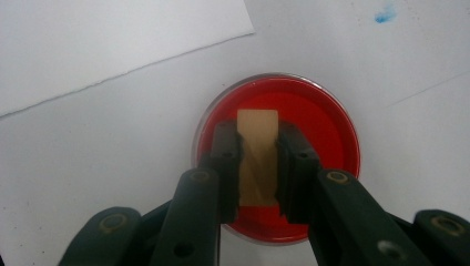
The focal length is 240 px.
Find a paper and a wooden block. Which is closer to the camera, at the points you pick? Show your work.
Paper: pixel (75, 42), depth ≈ 11.8 cm
Wooden block: pixel (256, 121), depth ≈ 9.3 cm
Comparison: 9.3 < 11.8
Closer: wooden block
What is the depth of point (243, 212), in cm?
9.7
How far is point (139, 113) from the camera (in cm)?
12.0
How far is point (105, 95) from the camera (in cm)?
11.9
